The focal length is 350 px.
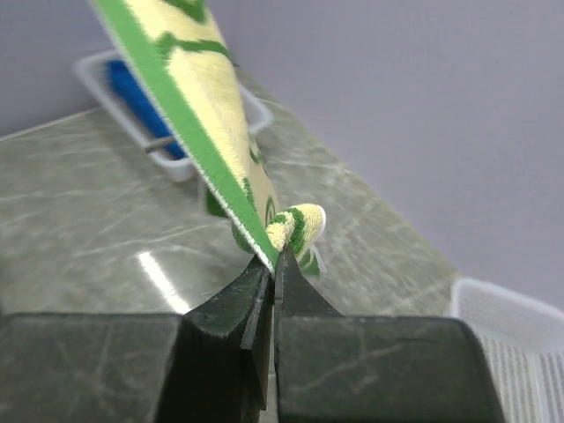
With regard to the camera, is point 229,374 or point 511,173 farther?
point 511,173

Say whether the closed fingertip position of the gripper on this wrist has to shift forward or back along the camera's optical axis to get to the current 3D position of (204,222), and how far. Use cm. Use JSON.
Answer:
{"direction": "forward", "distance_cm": 52.2}

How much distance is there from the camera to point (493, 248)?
66.7 centimetres

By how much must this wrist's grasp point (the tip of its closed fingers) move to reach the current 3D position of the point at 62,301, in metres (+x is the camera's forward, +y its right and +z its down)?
(0.390, -0.351, 0.126)

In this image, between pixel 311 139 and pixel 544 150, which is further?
pixel 311 139

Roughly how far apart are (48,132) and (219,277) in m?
0.48

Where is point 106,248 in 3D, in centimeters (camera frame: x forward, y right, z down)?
(60.2, -31.9, 6.8)

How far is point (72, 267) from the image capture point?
1.878 feet

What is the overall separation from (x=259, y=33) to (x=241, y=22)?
7.5 centimetres

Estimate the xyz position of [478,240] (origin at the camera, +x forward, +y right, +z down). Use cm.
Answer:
(68.3, 37.6, 6.0)

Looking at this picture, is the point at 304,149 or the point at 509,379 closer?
the point at 509,379

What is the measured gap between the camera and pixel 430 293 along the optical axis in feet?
2.26

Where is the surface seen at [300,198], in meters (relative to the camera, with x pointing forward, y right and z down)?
(0.755, 0.025, -0.024)

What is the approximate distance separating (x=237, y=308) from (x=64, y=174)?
2.393ft

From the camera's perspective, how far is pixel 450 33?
55.4 centimetres

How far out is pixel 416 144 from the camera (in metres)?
0.69

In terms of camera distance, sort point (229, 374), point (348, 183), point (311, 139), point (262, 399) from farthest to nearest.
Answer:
point (311, 139), point (348, 183), point (262, 399), point (229, 374)

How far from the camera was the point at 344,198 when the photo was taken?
2.564 ft

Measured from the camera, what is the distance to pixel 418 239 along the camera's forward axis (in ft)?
2.50

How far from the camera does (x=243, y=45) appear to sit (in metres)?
0.95

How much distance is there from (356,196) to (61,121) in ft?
2.18

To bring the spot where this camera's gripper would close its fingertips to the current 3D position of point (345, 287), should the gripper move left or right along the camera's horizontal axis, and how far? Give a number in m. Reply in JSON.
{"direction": "right", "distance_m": 0.114}

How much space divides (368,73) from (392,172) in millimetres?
215

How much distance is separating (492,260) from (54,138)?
0.92m

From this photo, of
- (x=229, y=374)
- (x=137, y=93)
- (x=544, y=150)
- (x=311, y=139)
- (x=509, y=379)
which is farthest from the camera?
(x=311, y=139)

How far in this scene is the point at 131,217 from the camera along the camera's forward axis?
0.65 metres

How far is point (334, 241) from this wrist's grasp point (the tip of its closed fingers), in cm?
57.4
